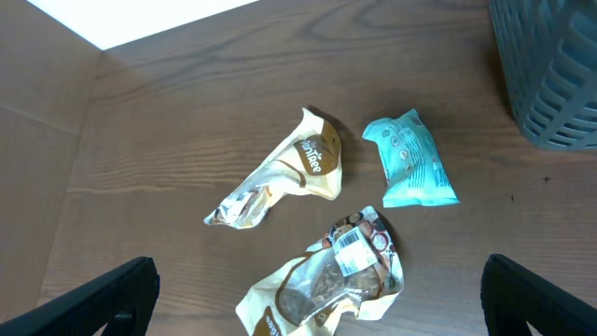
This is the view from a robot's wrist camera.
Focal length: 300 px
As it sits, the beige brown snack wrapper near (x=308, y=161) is 0.066 m tall.
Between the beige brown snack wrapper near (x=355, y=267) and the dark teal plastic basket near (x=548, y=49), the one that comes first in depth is the dark teal plastic basket.
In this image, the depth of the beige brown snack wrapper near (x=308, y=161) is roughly 0.379 m.
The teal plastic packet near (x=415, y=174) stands 0.043 m high.
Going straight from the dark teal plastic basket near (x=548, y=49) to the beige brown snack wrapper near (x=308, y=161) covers 0.247 m.
